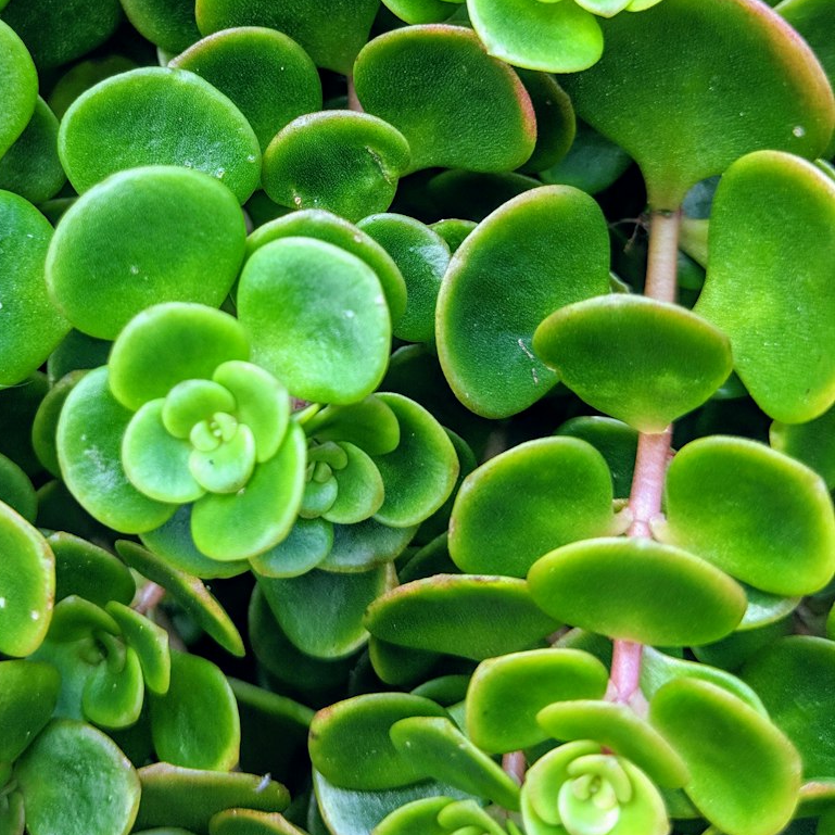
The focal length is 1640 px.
Prompt: Give me a length estimate for the round green leaf located at column 517, row 293.
A) 2.0 cm
B) 4.1 cm
Response: A)

Prompt: Give me the range from the camera to the leaf rosette located at column 591, row 811.
A) 37.3 cm
B) 7.0 cm
C) 21.4 cm
D) 12.3 cm
Response: D)

